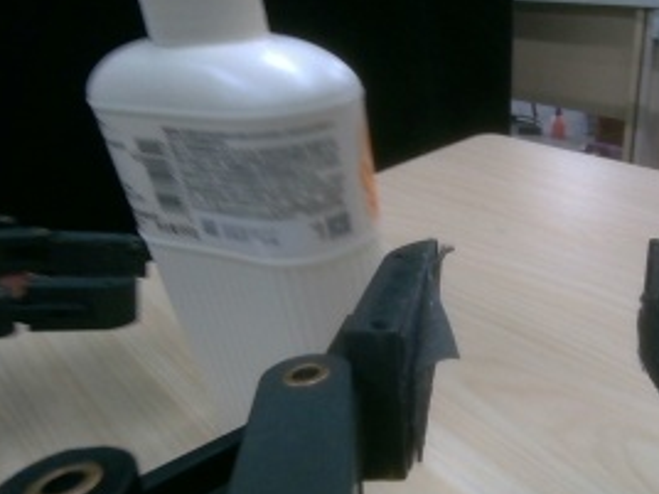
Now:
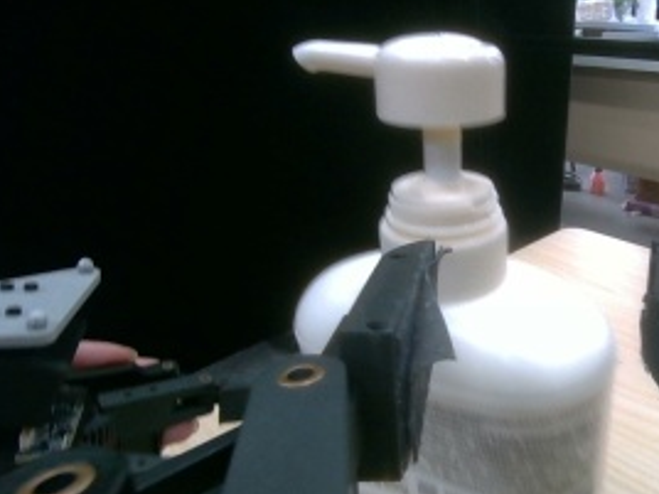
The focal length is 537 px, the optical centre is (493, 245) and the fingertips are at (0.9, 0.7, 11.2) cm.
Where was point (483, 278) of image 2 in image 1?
[231, 25]
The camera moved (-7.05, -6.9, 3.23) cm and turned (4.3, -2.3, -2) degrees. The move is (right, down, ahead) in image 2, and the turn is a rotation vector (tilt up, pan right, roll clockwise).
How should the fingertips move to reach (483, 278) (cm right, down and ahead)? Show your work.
In image 1: (231, 25)
Lens distortion: small
With the camera's turn undone = (231, 25) rotated by (-4.3, 2.3, 2) degrees = (271, 66)
Shift in x = 271 - 483 = -212 px
Pixels from centre = 271 - 493 = -222 px
Depth = (focal length * move right - pixels from centre * move ahead) / shift = (537 * (-7.05) - (-222) * 3.23) / (-212) = (-3785.85 - (-717.06)) / (-212) = -3068.79 / (-212) = 14.5 cm
Right of the camera = (x - centre x) * depth / focal length = (483 - 493) * 14.5 / 537 = -0.3 cm
Down from the camera = (y - centre y) * depth / focal length = (278 - 245) * 14.5 / 537 = 0.9 cm
Offset = (right, down, depth) - fingertips = (-0.3, 0.9, 14.5) - (0.9, 0.7, 11.2) = (-1.2, 0.2, 3.3) cm
If I closed now, would that point be between the fingertips? no
